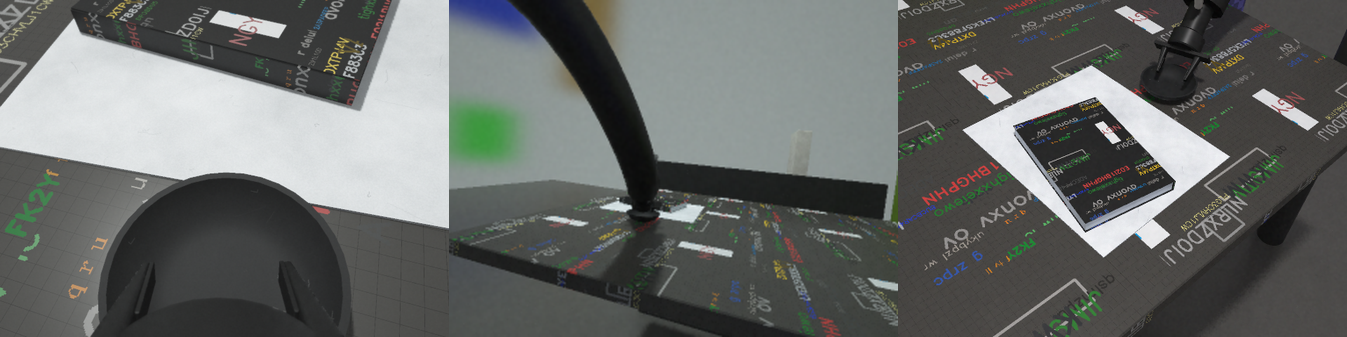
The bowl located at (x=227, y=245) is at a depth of 16.1 cm.
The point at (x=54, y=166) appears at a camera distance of 19.7 cm.
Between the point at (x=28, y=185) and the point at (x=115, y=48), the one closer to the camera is the point at (x=28, y=185).
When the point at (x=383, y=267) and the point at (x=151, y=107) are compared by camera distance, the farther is the point at (x=151, y=107).
